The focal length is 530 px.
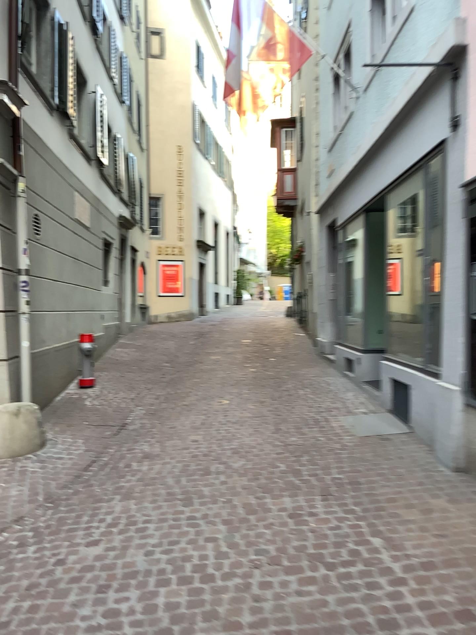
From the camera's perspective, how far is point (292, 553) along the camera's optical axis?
2836 millimetres

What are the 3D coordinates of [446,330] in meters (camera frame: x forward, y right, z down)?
(4.03, 1.58, 0.15)

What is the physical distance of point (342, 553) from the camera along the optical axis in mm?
2789

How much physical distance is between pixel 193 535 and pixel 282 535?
534 mm

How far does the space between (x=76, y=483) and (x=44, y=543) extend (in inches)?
36.4

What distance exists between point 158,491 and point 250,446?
106 cm

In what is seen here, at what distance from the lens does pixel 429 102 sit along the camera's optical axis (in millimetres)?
4527

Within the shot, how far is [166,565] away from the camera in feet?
9.35

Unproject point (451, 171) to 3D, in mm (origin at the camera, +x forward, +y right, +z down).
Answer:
(4027, 1620, -1053)

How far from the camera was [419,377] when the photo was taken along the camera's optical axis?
4.51 metres

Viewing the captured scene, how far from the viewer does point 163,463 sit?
4.48 m

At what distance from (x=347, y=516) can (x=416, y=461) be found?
1070 millimetres

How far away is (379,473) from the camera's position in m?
3.85

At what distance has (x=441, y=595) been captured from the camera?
2.38 meters

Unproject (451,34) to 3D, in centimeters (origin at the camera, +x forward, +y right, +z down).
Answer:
(400, 161, -207)

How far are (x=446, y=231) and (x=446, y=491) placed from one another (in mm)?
1890

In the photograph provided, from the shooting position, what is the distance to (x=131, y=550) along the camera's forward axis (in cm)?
305
